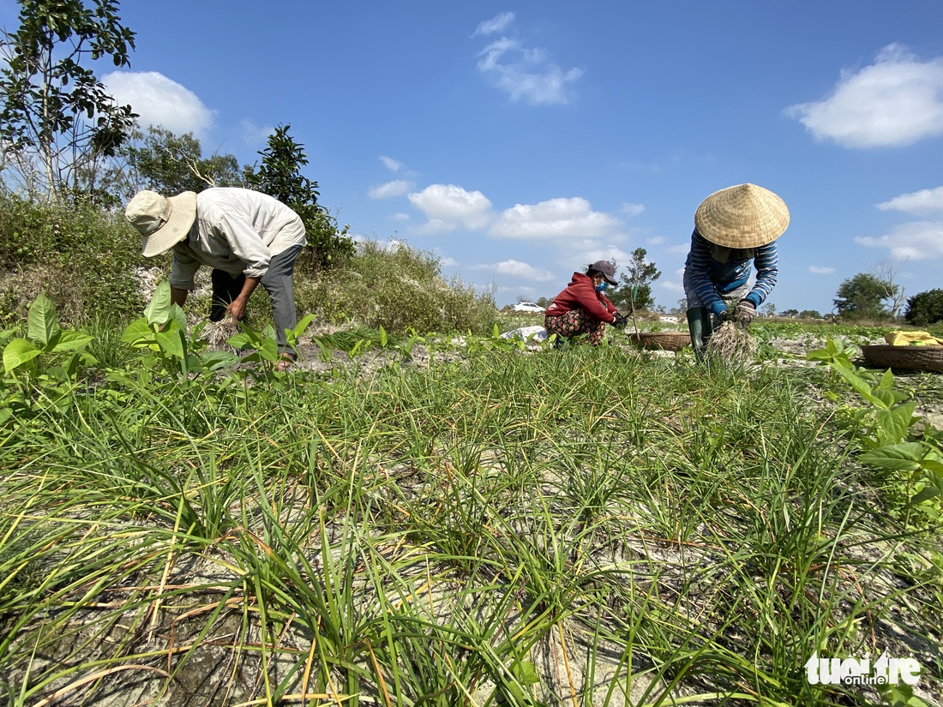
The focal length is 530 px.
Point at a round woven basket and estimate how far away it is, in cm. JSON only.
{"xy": [662, 340], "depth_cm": 364.8}
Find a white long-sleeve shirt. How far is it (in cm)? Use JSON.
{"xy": [235, 235], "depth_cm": 244.2}
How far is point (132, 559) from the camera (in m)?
1.086
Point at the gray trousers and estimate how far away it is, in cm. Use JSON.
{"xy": [272, 285], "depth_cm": 266.1}
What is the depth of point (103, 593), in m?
1.054
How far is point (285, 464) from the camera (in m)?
1.395
